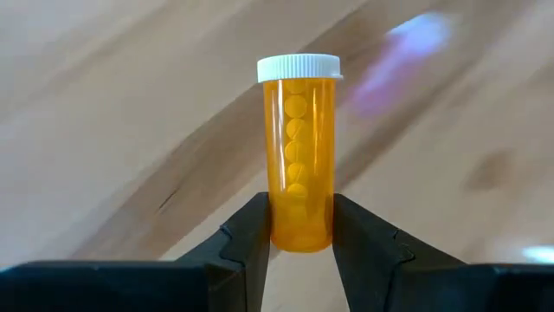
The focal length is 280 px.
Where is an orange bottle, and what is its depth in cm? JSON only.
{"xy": [299, 156], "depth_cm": 9.1}
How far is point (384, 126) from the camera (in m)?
0.196
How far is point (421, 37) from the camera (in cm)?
21.0
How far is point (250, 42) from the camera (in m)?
0.184
